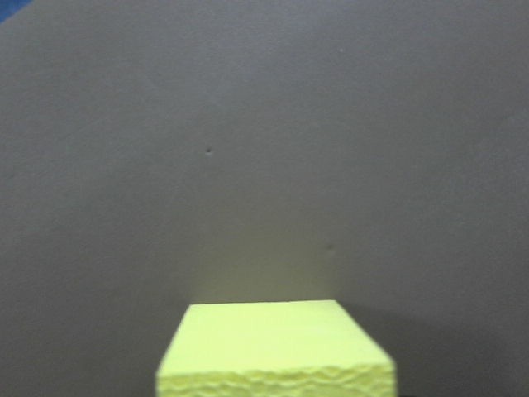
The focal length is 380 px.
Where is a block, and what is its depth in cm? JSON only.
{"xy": [273, 348], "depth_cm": 10.8}
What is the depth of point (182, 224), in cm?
15.4
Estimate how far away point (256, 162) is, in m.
0.156
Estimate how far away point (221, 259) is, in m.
0.155
